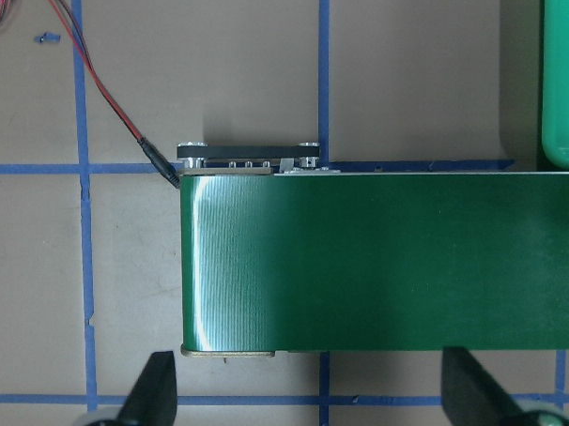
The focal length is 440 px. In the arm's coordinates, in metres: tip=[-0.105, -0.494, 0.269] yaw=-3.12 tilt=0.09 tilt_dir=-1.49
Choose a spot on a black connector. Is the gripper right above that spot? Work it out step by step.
Black connector: at (159, 160)
Spot straight below the gripper: (289, 265)
Gap right in the picture ≈ -0.124 m
Gap up in the picture ≈ 0.096 m
Picture right, in the arm's axes = (cos(yaw), sin(yaw)) = (cos(-3.12), sin(-3.12)) = (-1.000, -0.022)
Picture up, in the arm's axes = (-sin(yaw), cos(yaw)) = (0.022, -1.000)
Move = gap right · picture right + gap up · picture up = -0.124 · (-1.000, -0.022) + 0.096 · (0.022, -1.000) = (0.126, -0.093) m
Target = tip + move = (-0.105, -0.494) + (0.126, -0.093) = (0.021, -0.587) m
Distance to move = √(0.126² + (-0.093)²) = 0.157 m
Lined up (within 0.02 m)? 0.157 ≥ 0.02, so no
